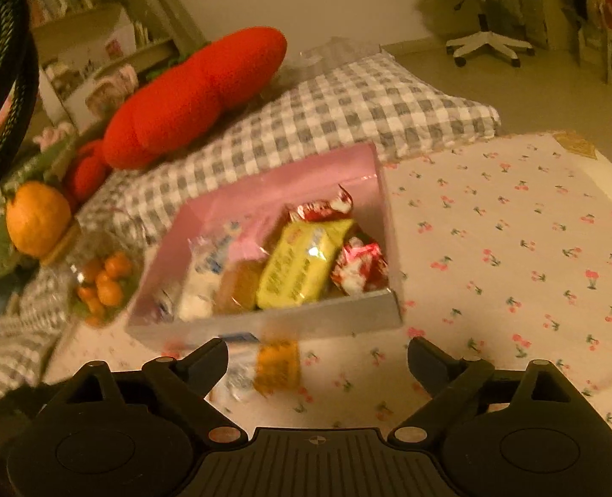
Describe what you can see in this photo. A pink open box full of wrapped snacks or sweets sits on a table covered with a patterned cloth, with another small packet lying in front of it. Behind the box are a checked cushion or cloth, a long red plush-looking object and some small orange fruit-like items. Black gripper fingers show along the bottom edge, and the wheeled base of a chair is in the background.
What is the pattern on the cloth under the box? Small red cherries on a pale background
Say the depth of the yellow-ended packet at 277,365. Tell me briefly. From the viewpoint of this photo, the yellow-ended packet at 277,365 is 21.5 cm away.
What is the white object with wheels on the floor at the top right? The base of a swivel chair
